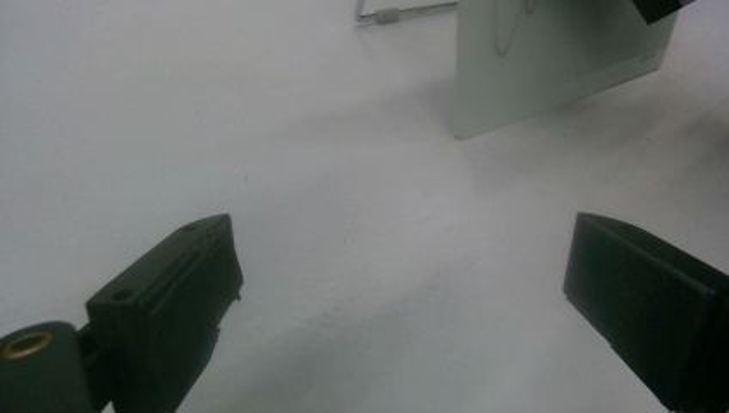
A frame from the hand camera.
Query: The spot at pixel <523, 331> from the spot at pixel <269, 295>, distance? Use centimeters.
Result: My estimate is 10 cm.
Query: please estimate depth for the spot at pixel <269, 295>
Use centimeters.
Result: Somewhere near 14 cm.
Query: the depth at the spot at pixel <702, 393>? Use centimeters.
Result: 6 cm, roughly.
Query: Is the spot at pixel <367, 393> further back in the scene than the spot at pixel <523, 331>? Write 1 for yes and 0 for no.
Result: 0
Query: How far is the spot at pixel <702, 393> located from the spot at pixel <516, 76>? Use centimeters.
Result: Roughly 19 cm in a straight line.
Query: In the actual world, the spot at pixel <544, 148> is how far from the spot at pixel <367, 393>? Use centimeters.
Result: approx 17 cm
